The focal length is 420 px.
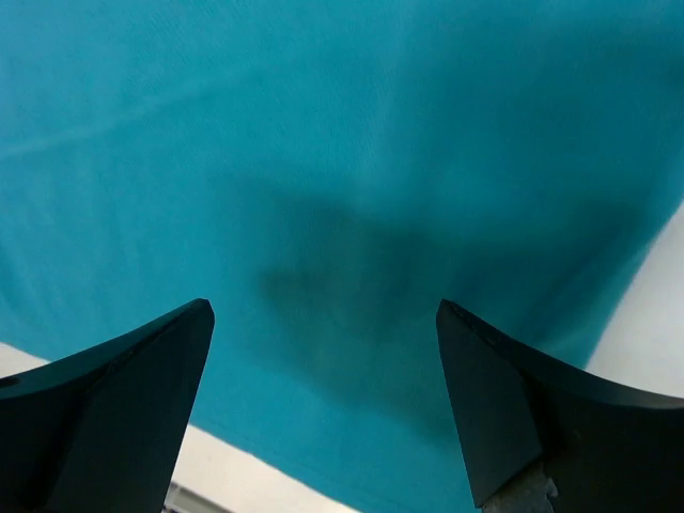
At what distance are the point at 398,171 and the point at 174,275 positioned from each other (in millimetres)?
115

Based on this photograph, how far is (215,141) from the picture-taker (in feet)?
0.483

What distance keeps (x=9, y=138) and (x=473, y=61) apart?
19.8 cm

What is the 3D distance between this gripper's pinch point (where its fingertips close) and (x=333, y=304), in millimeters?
15

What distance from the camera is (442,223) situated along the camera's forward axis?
0.133m

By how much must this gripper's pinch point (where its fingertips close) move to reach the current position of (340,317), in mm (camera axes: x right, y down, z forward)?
(6, 5, 17)

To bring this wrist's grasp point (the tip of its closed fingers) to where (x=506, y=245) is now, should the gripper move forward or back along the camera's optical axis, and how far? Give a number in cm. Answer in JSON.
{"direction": "back", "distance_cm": 2.0}

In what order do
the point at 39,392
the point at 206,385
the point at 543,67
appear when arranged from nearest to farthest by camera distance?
the point at 39,392
the point at 543,67
the point at 206,385

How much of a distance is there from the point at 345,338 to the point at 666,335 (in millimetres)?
107

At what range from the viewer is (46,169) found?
0.185 metres

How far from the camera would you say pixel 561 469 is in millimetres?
67

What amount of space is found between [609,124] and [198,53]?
122mm

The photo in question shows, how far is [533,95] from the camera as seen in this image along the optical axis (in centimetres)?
10.7

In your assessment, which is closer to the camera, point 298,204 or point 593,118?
point 593,118

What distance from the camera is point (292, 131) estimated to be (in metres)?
0.135

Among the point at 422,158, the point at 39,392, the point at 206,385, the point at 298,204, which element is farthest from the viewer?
the point at 206,385

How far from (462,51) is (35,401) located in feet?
0.386

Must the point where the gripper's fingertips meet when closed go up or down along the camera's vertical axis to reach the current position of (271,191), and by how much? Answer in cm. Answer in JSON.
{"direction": "up", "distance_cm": 4.2}

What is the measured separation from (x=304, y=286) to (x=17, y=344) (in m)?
0.242

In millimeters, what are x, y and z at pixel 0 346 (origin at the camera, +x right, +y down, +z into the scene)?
(-243, 60, 294)

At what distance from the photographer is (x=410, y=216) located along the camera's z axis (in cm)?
13.6

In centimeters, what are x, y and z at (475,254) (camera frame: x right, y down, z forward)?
(4.3, -0.3, 13.4)

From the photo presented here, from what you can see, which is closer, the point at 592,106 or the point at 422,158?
the point at 592,106

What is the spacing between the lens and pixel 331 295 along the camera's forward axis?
6.40 inches

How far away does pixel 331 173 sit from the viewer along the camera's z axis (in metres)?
0.138

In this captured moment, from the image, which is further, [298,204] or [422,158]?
[298,204]

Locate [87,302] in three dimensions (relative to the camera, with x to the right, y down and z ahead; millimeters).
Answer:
(-139, 22, 226)
